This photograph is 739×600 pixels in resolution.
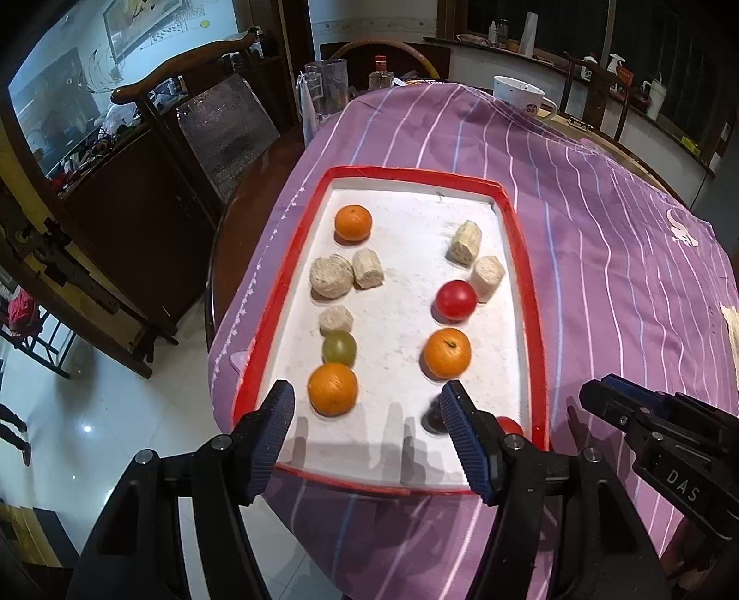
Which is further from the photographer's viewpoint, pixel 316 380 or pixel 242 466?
pixel 316 380

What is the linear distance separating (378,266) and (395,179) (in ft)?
0.442

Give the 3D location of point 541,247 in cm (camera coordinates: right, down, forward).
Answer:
(18.7, -6.9, 26.1)

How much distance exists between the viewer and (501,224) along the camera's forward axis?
271 millimetres

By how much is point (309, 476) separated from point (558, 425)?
0.187 m

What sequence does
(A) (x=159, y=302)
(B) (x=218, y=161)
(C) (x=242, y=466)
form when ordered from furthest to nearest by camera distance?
(A) (x=159, y=302), (B) (x=218, y=161), (C) (x=242, y=466)

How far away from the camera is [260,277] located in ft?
0.895

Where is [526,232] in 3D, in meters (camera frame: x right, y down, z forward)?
(0.177, -0.088, 0.275)

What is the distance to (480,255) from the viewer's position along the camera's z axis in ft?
0.846

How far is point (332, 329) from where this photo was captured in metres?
0.207

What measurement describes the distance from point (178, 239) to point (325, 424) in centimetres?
113.3

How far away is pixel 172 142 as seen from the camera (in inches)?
15.46

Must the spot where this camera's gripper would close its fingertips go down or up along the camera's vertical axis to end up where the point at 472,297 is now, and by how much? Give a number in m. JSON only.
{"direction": "up", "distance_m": 0.044}

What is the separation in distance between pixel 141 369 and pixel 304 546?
1.265m

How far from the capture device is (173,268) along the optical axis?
992 mm

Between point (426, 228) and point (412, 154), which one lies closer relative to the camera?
point (426, 228)

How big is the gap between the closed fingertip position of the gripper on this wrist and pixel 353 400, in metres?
0.056

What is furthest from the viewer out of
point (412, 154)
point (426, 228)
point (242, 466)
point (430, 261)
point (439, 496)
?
point (412, 154)

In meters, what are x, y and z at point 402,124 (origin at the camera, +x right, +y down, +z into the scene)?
(0.048, -0.261, 0.335)

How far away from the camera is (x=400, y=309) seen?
23.2 centimetres

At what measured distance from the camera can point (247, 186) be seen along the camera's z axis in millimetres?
400

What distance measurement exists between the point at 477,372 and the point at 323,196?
0.779ft

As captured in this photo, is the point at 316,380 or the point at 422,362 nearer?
the point at 316,380

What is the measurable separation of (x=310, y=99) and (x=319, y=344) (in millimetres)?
343

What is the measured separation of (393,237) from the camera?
272 mm

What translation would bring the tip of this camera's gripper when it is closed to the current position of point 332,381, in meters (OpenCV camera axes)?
(-0.022, 0.010, 0.042)

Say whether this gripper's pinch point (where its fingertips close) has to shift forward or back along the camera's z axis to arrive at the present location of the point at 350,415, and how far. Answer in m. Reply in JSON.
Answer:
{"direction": "forward", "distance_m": 0.060}
